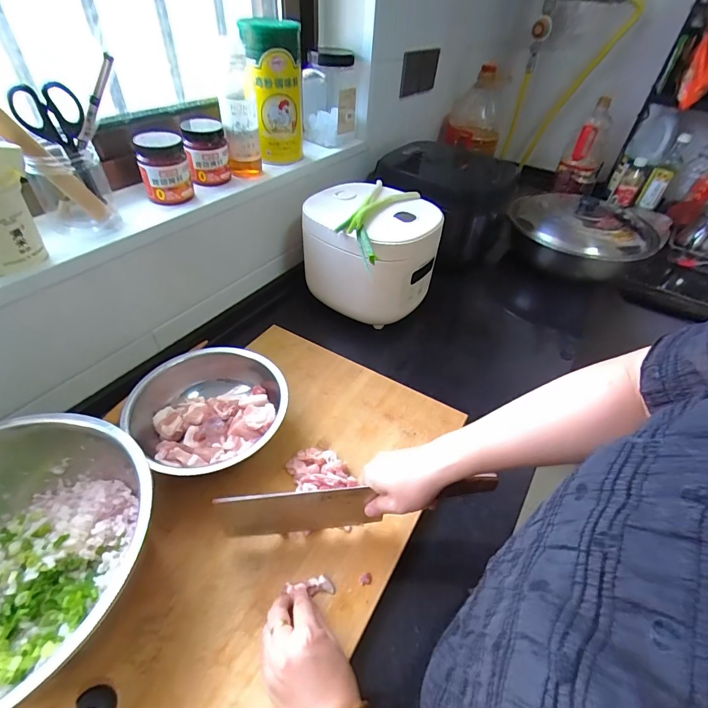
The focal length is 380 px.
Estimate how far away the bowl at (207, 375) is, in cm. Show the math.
Edges: (120, 411), (287, 411)
Real size ≈ 23.4 cm
Apparent size = 287 − 120 = 167 px
Depth = focal length × real size / apparent size = 380 × 23.4 / 167 = 53.2 cm
